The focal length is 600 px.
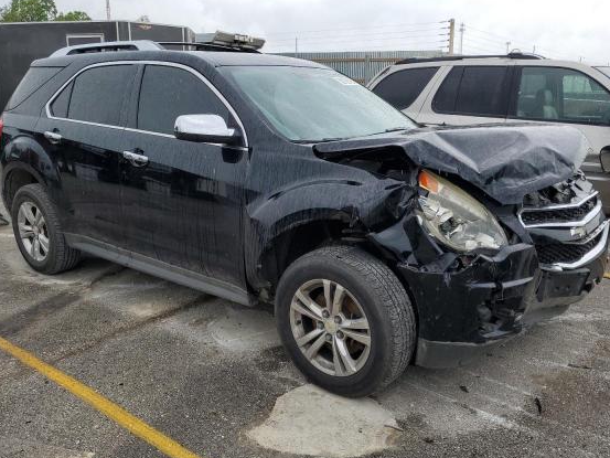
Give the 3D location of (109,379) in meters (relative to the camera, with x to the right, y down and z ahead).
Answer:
(-1.11, 0.85, 3.37)

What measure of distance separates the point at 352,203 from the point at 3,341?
8.27ft

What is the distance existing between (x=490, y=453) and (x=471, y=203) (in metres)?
1.15

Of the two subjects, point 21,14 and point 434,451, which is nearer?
point 434,451

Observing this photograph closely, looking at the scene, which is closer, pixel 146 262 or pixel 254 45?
pixel 146 262

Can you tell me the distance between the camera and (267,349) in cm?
374

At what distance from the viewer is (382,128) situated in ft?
13.2

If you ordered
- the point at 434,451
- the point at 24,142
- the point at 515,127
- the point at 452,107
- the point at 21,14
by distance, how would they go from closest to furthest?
the point at 434,451
the point at 515,127
the point at 24,142
the point at 452,107
the point at 21,14

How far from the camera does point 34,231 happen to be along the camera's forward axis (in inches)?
200

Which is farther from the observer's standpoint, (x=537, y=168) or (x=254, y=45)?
(x=254, y=45)

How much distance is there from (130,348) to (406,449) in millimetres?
1895

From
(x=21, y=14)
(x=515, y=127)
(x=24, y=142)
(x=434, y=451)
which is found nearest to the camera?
(x=434, y=451)

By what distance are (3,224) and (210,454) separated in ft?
18.2

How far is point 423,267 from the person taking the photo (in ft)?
9.10

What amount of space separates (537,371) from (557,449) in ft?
2.58

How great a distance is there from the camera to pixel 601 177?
19.6 ft

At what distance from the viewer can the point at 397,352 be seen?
285 cm

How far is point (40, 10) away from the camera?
64392 mm

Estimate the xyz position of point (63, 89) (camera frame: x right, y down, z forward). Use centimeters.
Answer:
(-193, -111, 475)

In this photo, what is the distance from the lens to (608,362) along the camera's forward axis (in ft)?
11.7

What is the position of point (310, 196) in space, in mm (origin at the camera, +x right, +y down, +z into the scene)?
(28, -165, 3083)

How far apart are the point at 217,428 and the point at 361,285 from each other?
98cm

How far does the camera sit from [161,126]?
394 centimetres
